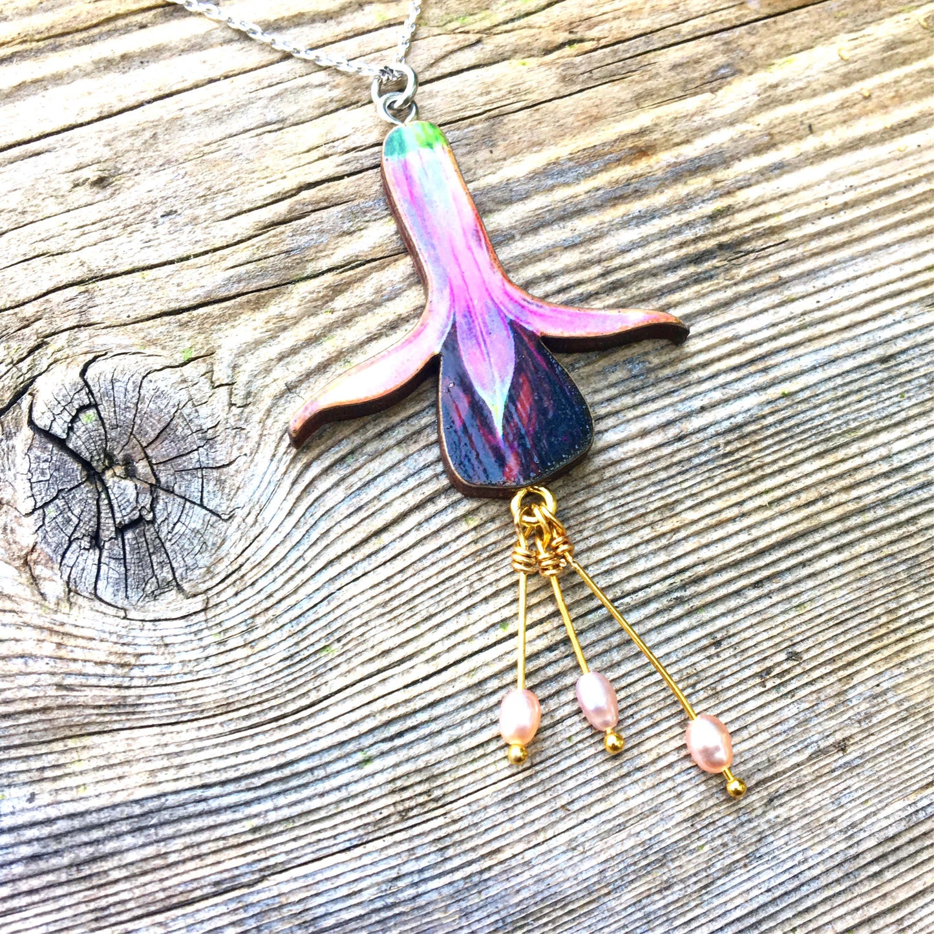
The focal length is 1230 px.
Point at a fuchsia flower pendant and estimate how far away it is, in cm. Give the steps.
Position in the image: (503, 410)
Opposite edges: (396, 130), (732, 793)
Size in the image = sqrt((732 - 396)^2 + (793 - 130)^2) = 743 px
Actual size: about 8.4 cm
Distance = focal length * actual size / size in the image = 1230 * 8.4 / 743 = 13.9 cm
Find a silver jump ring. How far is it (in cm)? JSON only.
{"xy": [395, 99], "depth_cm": 15.5}
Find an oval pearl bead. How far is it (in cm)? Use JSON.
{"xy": [710, 743], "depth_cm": 13.2}
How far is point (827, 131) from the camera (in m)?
0.158
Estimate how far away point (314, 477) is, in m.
0.140
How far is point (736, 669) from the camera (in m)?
0.138
